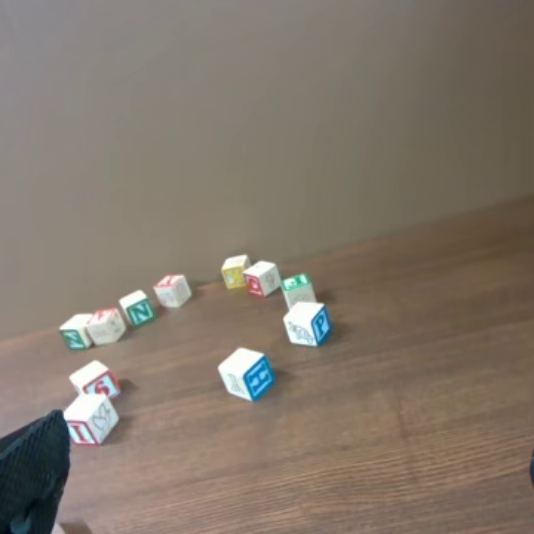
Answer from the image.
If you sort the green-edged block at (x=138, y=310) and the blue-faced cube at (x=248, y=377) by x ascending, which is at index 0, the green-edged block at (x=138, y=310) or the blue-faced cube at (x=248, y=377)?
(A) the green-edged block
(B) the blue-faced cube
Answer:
A
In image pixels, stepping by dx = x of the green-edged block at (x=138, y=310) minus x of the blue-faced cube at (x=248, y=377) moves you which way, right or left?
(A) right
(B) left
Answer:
B
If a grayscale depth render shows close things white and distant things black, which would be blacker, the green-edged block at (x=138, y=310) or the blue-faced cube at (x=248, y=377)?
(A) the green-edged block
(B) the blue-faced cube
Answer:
A
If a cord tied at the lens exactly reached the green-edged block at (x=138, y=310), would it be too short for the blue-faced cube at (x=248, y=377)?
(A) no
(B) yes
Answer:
A
